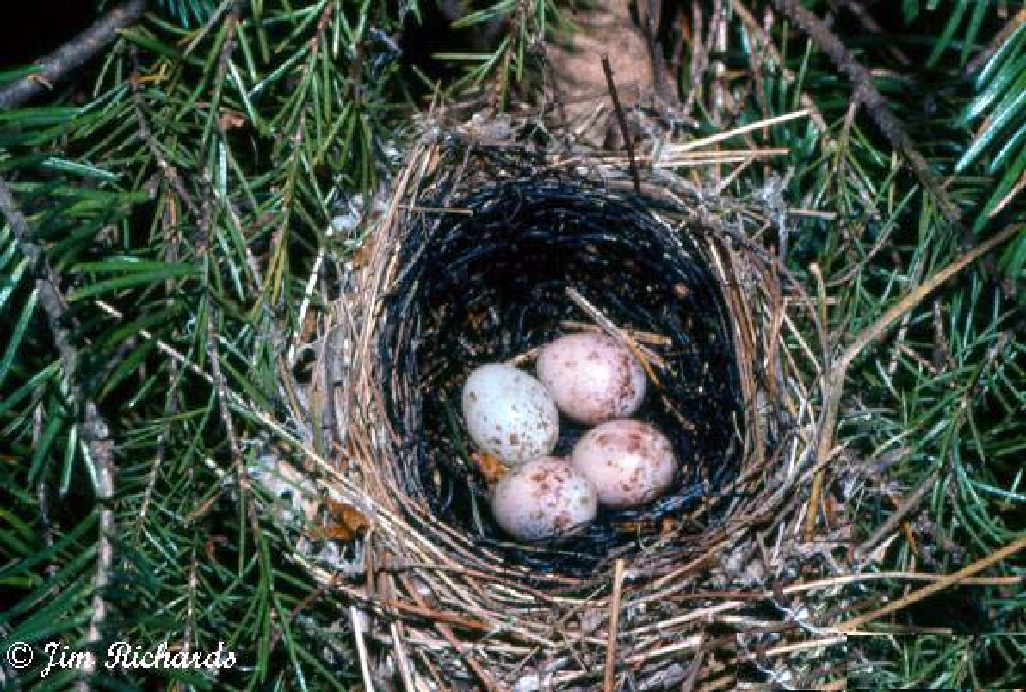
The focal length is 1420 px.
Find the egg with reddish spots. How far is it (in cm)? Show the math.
Pixel: (543, 500)
Endpoints: (491, 506), (596, 494)
Apparent span = sqrt((596 - 491)^2 + (506 - 494)^2) = 106 px
Real span: about 1.7 cm
Distance = focal length * real span / apparent span = 1420 * 1.7 / 106 = 22.8 cm
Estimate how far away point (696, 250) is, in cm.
22.9
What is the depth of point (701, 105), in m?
0.23
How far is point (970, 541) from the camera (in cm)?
20.5
